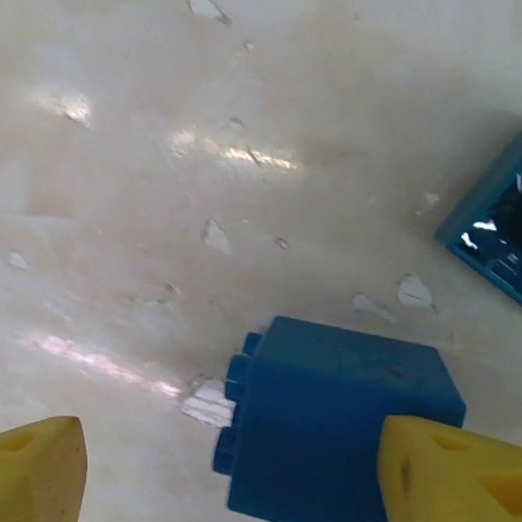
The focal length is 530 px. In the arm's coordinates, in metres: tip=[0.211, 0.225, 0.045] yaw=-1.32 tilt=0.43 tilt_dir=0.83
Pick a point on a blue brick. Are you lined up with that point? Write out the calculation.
Blue brick: at (338, 440)
Spot straight below the gripper: (242, 427)
Error right in the picture ≈ 0.018 m
Error up in the picture ≈ -0.001 m
Picture right, in the arm's axes = (cos(yaw), sin(yaw)) = (cos(-1.32), sin(-1.32)) = (0.248, -0.969)
Picture up, in the arm's axes = (-sin(yaw), cos(yaw)) = (0.969, 0.248)
Move = error right × picture right + error up × picture up = 0.018 × (0.248, -0.969) + (-0.001) × (0.969, 0.248) = (0.003, -0.018) m
Target = tip + move = (0.211, 0.225) + (0.003, -0.018) = (0.214, 0.207) m
Distance to move = √(0.003² + (-0.018)²) = 0.018 m
Lined up (within 0.02 m)? 0.018 < 0.02, so yes
